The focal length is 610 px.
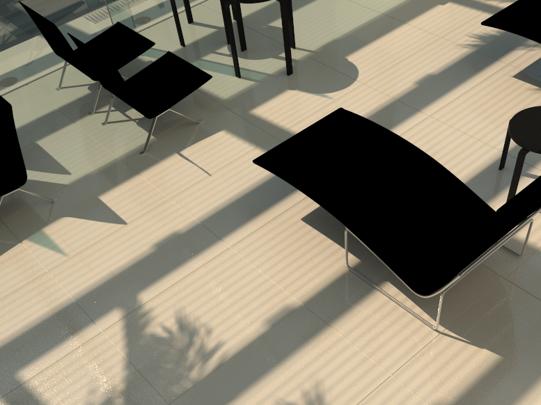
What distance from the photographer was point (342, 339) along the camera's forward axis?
3.86 metres

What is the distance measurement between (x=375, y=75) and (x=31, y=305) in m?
3.84

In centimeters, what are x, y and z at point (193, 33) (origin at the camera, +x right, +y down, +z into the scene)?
(-84, -181, 730)

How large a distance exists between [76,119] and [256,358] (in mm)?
3480

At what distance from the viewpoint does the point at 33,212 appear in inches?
206

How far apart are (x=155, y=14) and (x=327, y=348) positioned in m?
5.04

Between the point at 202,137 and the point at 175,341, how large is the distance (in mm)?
2310

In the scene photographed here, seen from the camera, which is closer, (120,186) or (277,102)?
(120,186)

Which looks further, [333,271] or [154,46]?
[154,46]

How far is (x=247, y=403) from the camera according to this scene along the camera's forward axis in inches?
141

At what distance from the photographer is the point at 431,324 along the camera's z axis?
384cm

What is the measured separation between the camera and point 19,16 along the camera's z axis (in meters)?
6.56

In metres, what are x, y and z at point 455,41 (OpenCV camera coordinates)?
(1.87, -1.59, 6.57)

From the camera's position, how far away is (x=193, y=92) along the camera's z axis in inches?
251

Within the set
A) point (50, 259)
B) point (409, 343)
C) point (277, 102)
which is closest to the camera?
point (409, 343)

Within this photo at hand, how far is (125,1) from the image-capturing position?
6689 millimetres

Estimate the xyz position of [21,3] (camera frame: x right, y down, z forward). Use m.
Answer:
(-2.25, -1.75, 6.10)

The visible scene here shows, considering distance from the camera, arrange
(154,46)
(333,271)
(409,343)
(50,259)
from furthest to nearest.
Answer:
(154,46)
(50,259)
(333,271)
(409,343)

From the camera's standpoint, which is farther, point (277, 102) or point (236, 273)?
point (277, 102)

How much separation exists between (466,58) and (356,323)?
3475 mm

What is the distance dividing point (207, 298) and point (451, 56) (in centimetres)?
369

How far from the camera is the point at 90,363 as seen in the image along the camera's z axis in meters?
3.95

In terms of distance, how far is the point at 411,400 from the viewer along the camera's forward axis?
3456mm
